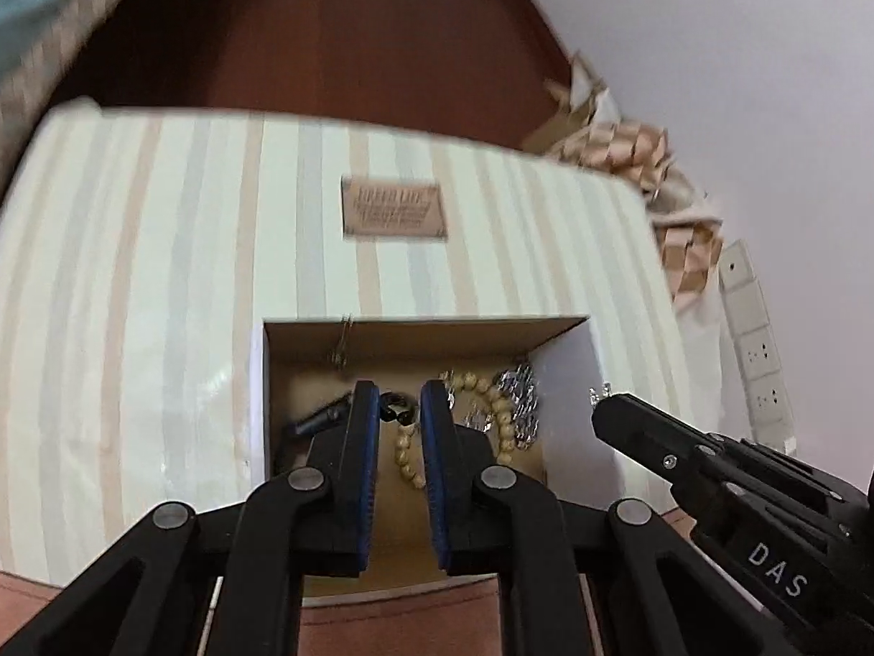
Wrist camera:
Prompt: How long is the small brown card at x=378, y=210, measured along its longest visible side?
A) 24 millimetres
B) 128 millimetres
C) 42 millimetres
D) 73 millimetres
Response: D

Prompt: Determine whether the box at x=398, y=356 or the small brown card at x=378, y=210 is closer to the camera.
A) the box
B) the small brown card
Response: A

